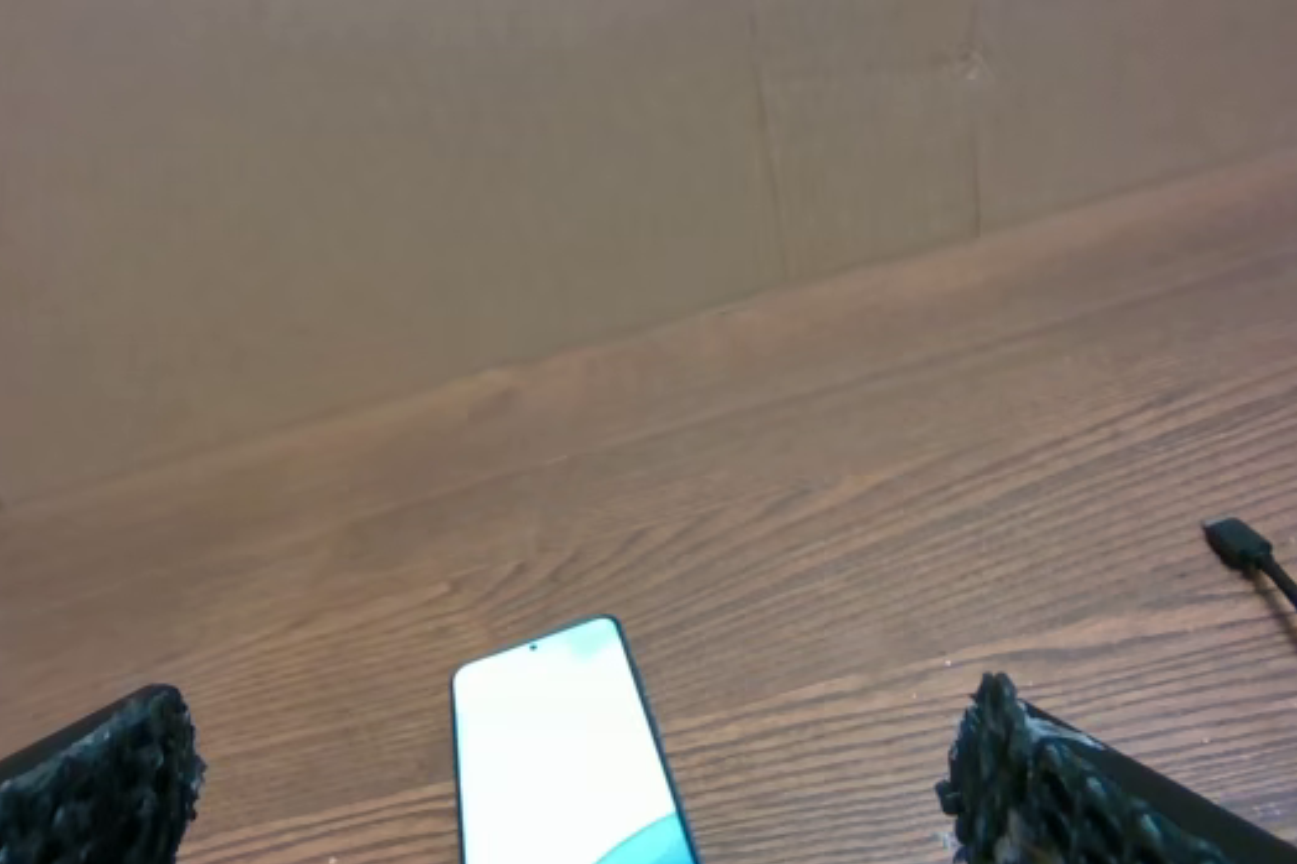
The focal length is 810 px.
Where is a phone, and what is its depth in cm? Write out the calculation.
Pixel: (573, 818)
Opposite edges: (461, 815), (658, 750)
Size in pixels = sqrt((658 - 461)^2 + (815 - 750)^2) = 207 px
Actual size: about 7.3 cm
Distance from the camera = focal length * actual size / size in pixels = 810 * 7.3 / 207 = 28.6 cm
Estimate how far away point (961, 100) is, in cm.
55.8
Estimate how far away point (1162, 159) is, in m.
0.582
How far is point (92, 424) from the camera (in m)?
0.634
